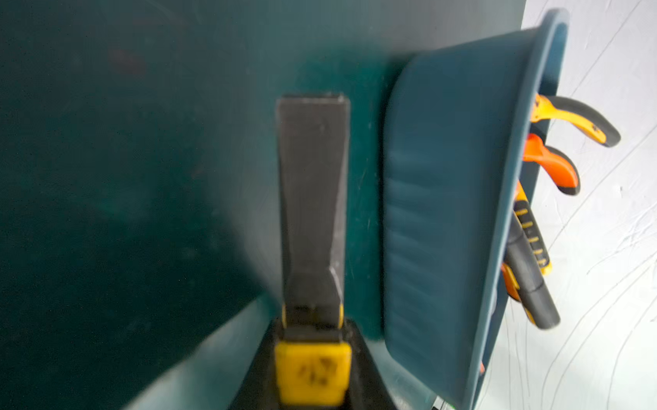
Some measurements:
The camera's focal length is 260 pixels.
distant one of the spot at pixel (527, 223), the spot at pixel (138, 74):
spot at pixel (527, 223)
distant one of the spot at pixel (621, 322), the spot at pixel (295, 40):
spot at pixel (621, 322)
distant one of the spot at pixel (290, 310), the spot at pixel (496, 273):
spot at pixel (496, 273)
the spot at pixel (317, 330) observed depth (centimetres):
7
